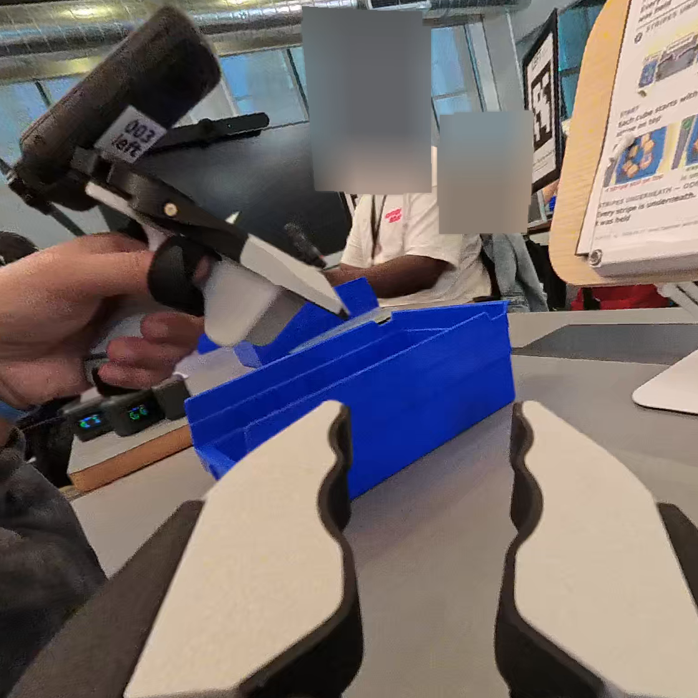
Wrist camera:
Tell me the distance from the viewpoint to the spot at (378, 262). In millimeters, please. 1538
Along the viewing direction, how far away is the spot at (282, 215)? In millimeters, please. 4294
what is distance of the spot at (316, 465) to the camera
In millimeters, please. 101
